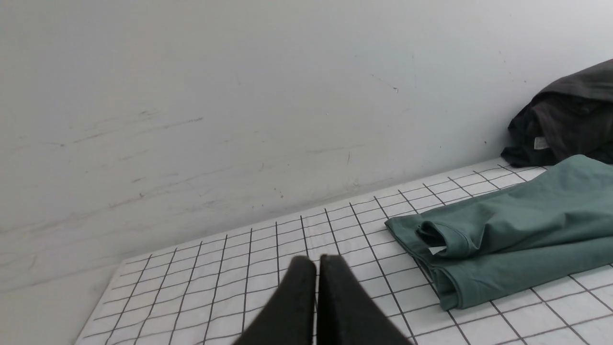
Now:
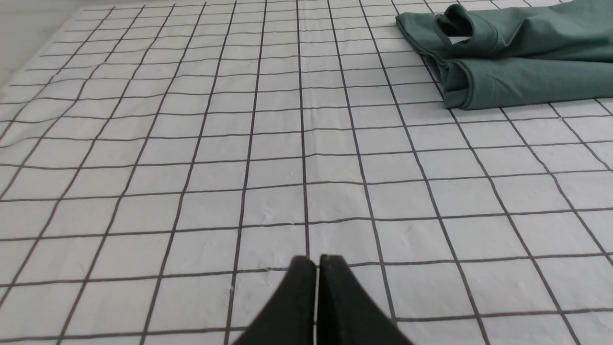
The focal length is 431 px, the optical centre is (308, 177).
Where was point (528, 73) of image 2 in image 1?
[502, 269]
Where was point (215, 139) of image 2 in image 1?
out of view
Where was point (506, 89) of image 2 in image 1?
[489, 287]
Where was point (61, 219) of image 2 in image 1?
out of view
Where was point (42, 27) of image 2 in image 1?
[93, 288]
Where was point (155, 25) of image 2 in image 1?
[187, 268]
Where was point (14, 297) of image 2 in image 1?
out of view
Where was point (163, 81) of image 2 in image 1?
[200, 326]
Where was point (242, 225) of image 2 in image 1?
out of view
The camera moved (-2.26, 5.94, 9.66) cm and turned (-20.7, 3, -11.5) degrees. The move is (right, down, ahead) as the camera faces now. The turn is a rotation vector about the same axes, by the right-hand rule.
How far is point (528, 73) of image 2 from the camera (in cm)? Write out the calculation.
Same point in image 1: (502, 269)
Lens distortion: small
With the camera's turn undone = (502, 269) rotated by (20.7, -3, 11.5) degrees = (465, 145)
Disparity in y = 145 − 73 = 72 px
Pixels from centre = 145 − 177 = -32 px
Depth = (focal length × move down − pixels from centre × move ahead) / disparity = (431 × 5.94 − (-32) × 9.66) / 72 = (2560.14 − (-309.12)) / 72 = 2869.26 / 72 = 39.9 cm
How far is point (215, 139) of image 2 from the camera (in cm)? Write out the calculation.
Same point in image 1: out of view, so can't triangulate
Depth by eye ≈ 40.1 cm
